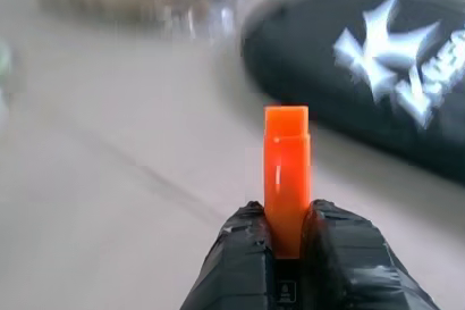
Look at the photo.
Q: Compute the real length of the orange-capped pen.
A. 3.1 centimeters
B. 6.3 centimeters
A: A. 3.1 centimeters
